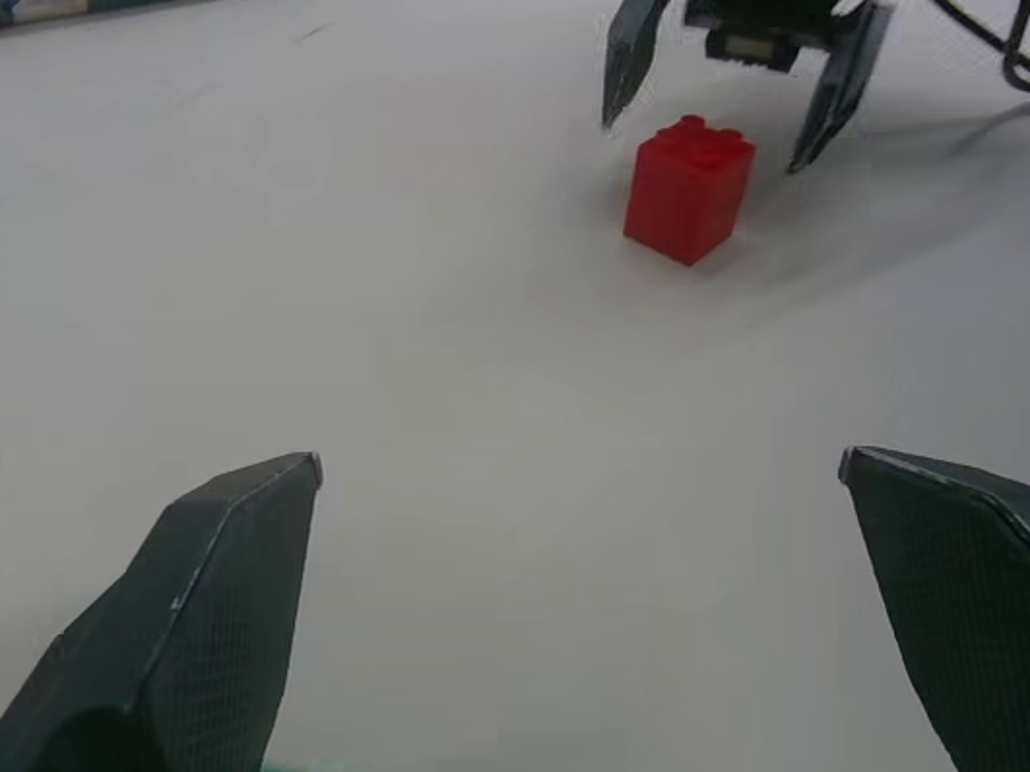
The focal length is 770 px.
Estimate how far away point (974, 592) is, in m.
0.074
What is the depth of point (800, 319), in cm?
24.9
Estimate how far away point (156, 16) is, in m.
0.442
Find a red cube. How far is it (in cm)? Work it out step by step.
Location: (689, 179)
Edges: (665, 254), (706, 126)
Size in pixels = √((706 - 665)² + (254 - 126)²) = 134 px
Physical size ≈ 4.6 cm
Depth = focal length · physical size / size in pixels = 770 · 4.6 / 134 = 26.4 cm
